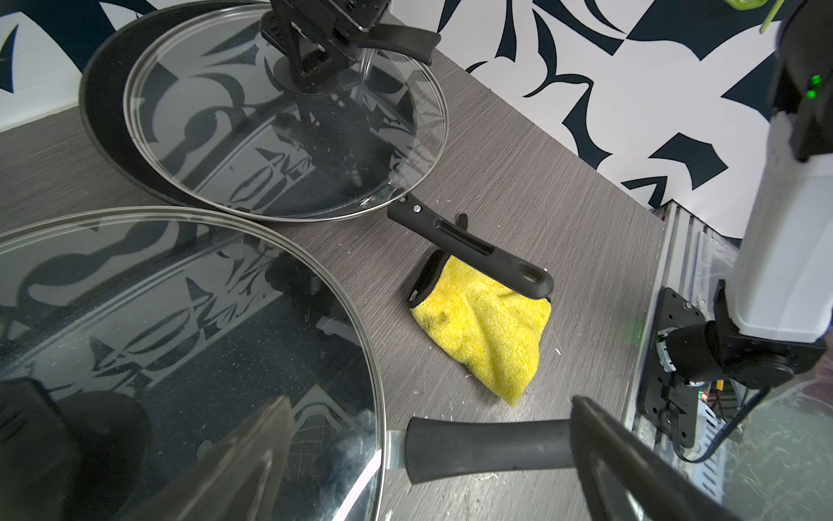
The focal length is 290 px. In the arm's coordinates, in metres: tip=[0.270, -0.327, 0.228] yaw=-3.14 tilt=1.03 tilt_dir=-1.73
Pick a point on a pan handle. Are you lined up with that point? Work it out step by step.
Pan handle: at (469, 248)
Where the gripper would land if lowered straight down: (378, 428)
Error right in the picture ~ 0.063 m
Error up in the picture ~ 0.124 m
Picture right, in the arm's axes = (cos(yaw), sin(yaw)) = (cos(-3.14), sin(-3.14)) = (-1.000, -0.002)
Picture up, in the arm's axes = (-sin(yaw), cos(yaw)) = (0.002, -1.000)
Move = error right * picture right + error up * picture up = 0.063 * (-1.000, -0.002) + 0.124 * (0.002, -1.000) = (-0.063, -0.124) m
Target = tip + move = (0.270, -0.327) + (-0.063, -0.124) = (0.207, -0.451) m
Length of the move = sqrt((-0.063)**2 + (-0.124)**2) = 0.139 m
Lined up (within 0.02 m)? 0.139 >= 0.02, so no
